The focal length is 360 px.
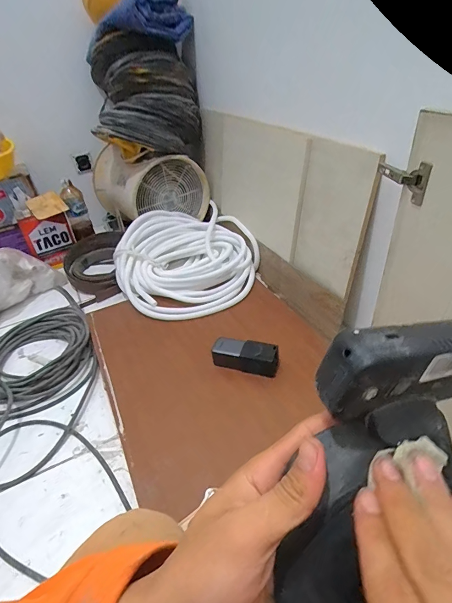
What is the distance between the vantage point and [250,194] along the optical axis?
1407mm

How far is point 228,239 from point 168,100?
1.618ft

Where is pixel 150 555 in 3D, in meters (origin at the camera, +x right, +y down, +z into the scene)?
(-0.044, 0.148, 0.207)

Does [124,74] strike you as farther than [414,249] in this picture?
Yes

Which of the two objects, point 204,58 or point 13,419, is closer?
point 13,419

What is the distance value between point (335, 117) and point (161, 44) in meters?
0.904

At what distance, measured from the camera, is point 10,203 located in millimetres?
1460

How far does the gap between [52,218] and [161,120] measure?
24.69 inches

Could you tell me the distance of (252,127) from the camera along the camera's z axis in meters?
1.260

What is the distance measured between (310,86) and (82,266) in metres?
1.308

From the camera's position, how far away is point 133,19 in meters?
1.098

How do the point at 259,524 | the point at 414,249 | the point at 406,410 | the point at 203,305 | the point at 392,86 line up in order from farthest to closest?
the point at 392,86
the point at 203,305
the point at 414,249
the point at 406,410
the point at 259,524

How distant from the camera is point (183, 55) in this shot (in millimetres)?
1306

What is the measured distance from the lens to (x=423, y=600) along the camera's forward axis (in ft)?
0.452

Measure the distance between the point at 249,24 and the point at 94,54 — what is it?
60.7 centimetres

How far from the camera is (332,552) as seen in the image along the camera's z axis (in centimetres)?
18.1

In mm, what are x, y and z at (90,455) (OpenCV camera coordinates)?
(-302, 343, 794)

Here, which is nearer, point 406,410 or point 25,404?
point 406,410

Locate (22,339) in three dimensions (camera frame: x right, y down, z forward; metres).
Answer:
(-0.644, 0.120, 1.126)

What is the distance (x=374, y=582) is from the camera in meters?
0.149

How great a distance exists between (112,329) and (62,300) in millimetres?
293

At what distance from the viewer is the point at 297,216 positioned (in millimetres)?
1041

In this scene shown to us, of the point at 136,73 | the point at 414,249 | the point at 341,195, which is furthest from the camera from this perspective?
the point at 136,73
